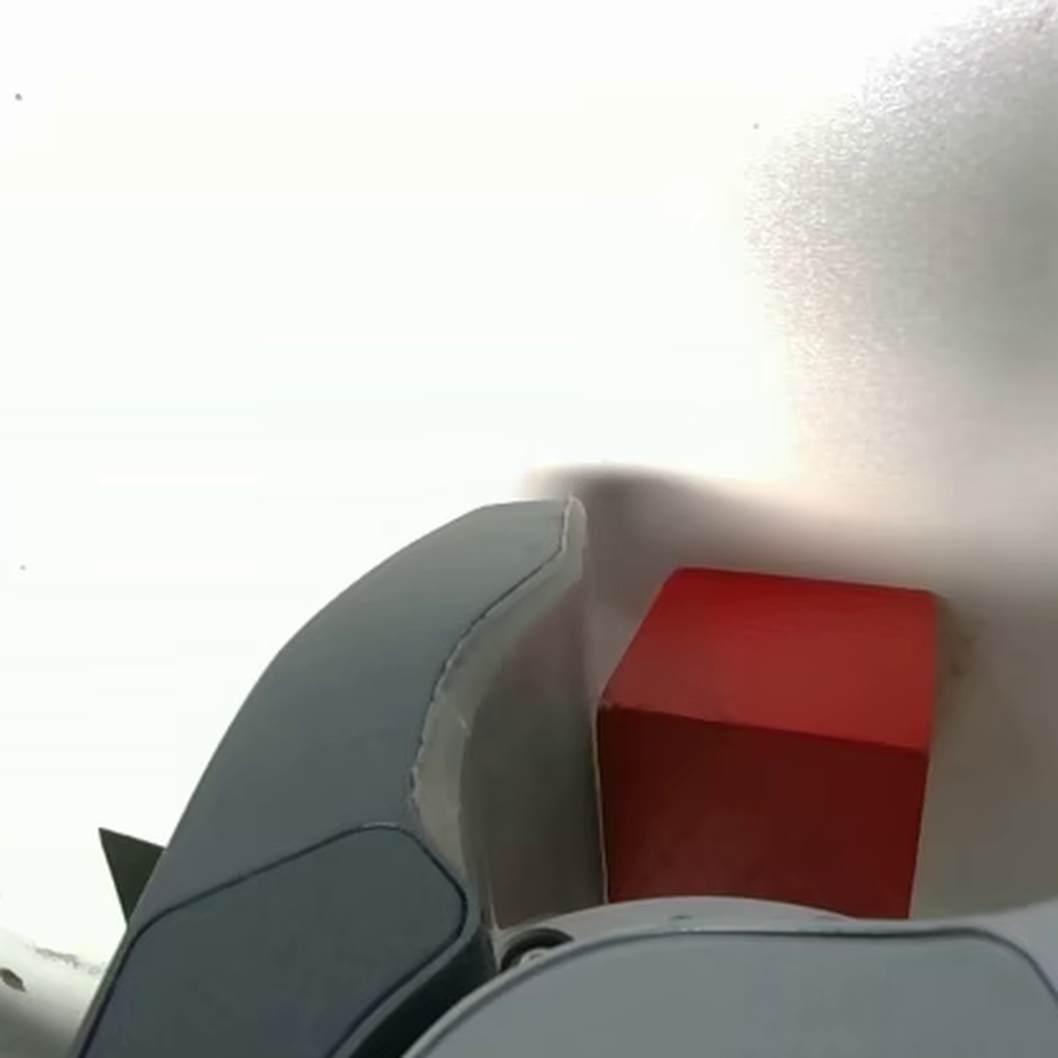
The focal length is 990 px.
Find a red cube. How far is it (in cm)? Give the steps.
Location: (765, 712)
Edges: (597, 730), (928, 753)
Size in the image = √((928 - 597)² + (753 - 730)²) = 332 px
Real size ≈ 3.9 cm
Distance from the camera = focal length × real size / size in the image = 990 × 3.9 / 332 = 11.6 cm
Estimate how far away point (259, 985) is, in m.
0.07
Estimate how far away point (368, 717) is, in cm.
8.5
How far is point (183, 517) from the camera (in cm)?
18.4
